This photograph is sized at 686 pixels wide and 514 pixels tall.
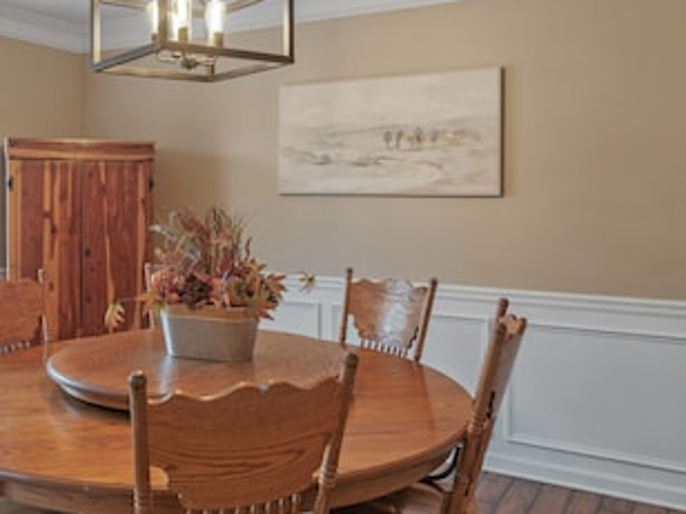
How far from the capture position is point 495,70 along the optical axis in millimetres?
3856

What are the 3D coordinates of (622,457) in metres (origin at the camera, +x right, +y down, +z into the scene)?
(1.24, 0.91, 3.77)

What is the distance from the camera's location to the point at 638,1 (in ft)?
11.8

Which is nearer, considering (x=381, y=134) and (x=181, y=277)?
(x=181, y=277)

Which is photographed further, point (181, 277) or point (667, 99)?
point (667, 99)

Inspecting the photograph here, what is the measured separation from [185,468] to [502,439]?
9.03 ft

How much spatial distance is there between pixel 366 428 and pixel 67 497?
0.81m

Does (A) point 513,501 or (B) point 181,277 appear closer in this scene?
(B) point 181,277

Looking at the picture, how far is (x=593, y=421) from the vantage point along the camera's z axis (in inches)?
150

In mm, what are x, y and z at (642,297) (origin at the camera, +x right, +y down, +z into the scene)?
(1335, 168, 3718)

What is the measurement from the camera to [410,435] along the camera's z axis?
2038 mm

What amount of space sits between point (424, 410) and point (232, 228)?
0.85 meters

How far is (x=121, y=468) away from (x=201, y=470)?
29 centimetres

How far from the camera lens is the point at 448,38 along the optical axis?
395cm

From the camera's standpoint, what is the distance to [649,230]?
12.1 feet

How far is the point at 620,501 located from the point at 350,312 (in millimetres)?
1519

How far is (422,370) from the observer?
2762 mm

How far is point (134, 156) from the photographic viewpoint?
434cm

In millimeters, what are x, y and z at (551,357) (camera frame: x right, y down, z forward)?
(972, 471, 3871)

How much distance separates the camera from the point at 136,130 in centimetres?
477

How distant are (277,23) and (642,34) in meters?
1.93
